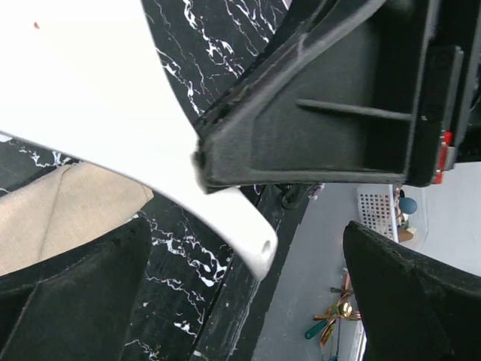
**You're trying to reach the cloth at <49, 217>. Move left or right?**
Left

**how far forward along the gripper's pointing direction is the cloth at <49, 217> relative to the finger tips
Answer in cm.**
Roughly 7.3 centimeters

